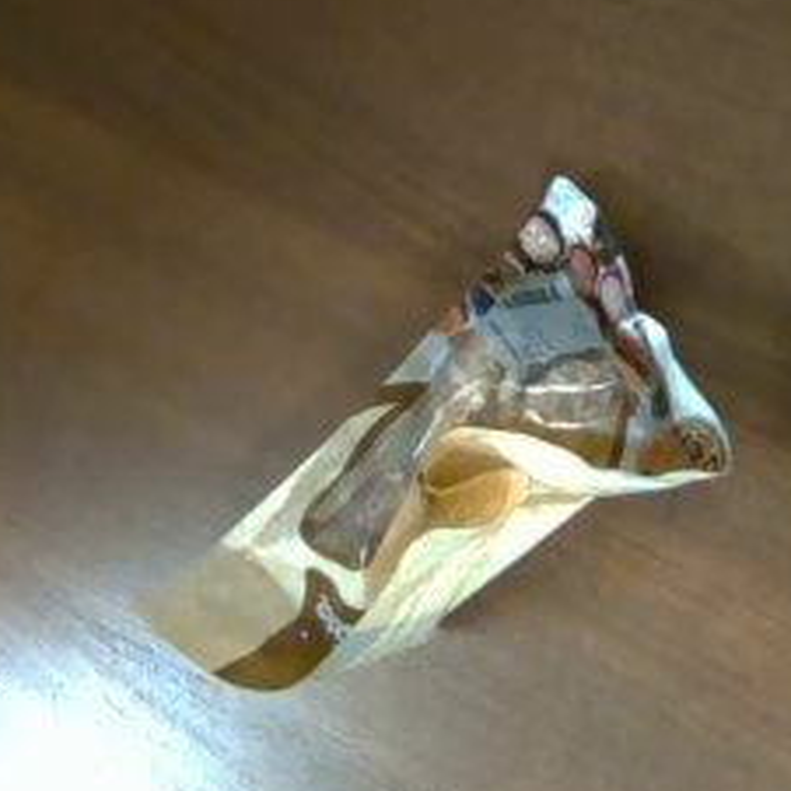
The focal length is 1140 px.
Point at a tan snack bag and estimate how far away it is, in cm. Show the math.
Location: (537, 418)
Edge pixels: (286, 687), (646, 320)
Apparent size = √((646 - 286)² + (687 - 320)²) = 514 px
Real size ≈ 17.2 cm
Depth = focal length × real size / apparent size = 1140 × 17.2 / 514 = 38.1 cm
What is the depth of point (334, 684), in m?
0.440
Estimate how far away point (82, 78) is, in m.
0.505
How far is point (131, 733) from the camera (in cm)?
47.1
